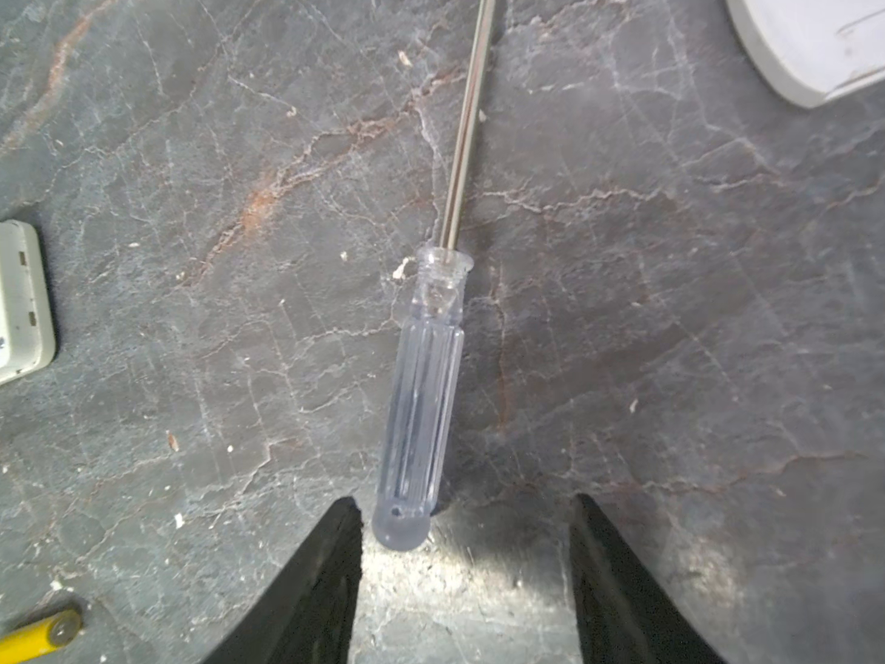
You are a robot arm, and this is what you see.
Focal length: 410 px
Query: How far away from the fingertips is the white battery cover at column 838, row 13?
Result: The gap is 0.140 m.
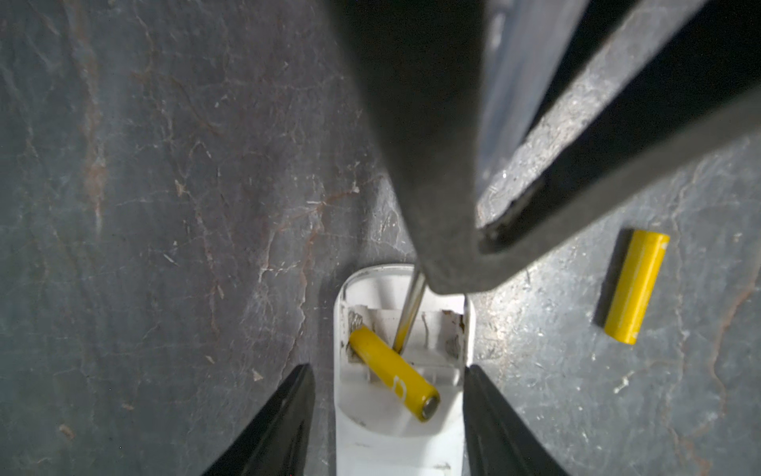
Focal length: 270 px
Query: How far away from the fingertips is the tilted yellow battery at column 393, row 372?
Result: The gap is 0.006 m.
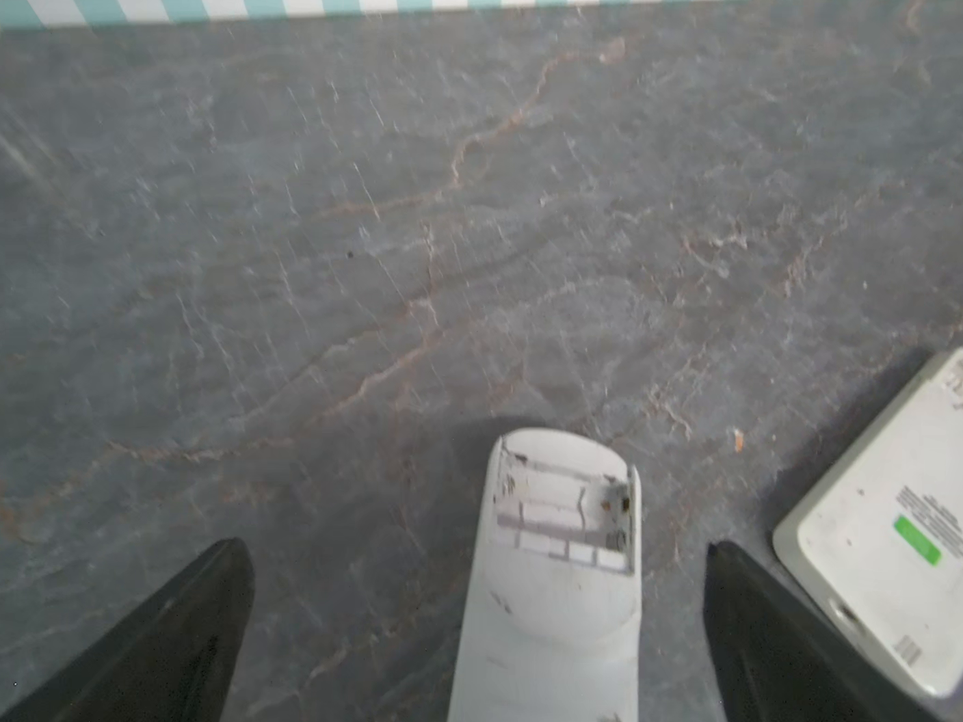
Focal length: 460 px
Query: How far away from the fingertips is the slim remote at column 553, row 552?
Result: The gap is 0.071 m.
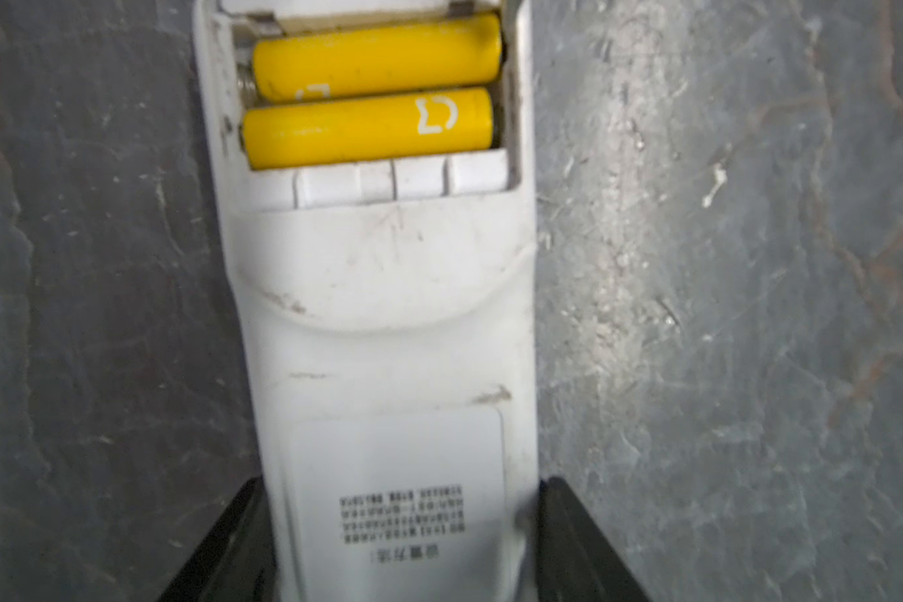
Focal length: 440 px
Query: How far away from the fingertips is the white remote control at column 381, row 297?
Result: The gap is 0.048 m.
